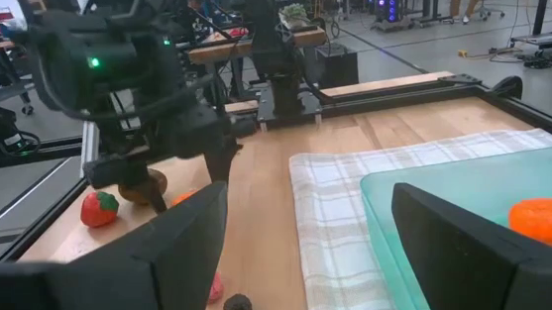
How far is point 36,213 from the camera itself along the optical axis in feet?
6.785

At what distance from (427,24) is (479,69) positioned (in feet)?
7.479

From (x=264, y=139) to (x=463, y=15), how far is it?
5.527m

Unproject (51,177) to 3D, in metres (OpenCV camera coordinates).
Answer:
(-1.777, 0.180, 2.557)

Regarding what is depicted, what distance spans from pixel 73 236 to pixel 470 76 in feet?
2.434

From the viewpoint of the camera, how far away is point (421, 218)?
0.088 m

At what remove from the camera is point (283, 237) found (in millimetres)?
351

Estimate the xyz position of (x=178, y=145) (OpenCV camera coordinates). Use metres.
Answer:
(-0.092, -0.010, 0.306)

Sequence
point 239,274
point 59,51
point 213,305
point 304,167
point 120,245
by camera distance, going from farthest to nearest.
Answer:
point 304,167 → point 239,274 → point 213,305 → point 59,51 → point 120,245

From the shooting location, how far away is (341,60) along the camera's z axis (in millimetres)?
2306

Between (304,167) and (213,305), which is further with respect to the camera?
(304,167)

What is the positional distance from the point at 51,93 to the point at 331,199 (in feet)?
0.971

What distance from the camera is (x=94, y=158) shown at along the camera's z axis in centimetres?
58.1

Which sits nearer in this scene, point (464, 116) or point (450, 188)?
point (450, 188)

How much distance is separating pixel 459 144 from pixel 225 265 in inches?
14.19

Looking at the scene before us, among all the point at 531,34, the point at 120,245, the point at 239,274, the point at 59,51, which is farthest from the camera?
the point at 531,34

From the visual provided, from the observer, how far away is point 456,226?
7.3cm

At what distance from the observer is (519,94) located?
55.6cm

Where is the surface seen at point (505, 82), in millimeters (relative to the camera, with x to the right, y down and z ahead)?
(408, -128, 550)

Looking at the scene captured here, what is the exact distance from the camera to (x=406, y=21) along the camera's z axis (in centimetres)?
497.2

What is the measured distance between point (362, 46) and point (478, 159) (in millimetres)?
4725

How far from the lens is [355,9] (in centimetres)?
500.9

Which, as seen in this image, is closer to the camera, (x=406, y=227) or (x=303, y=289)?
(x=406, y=227)
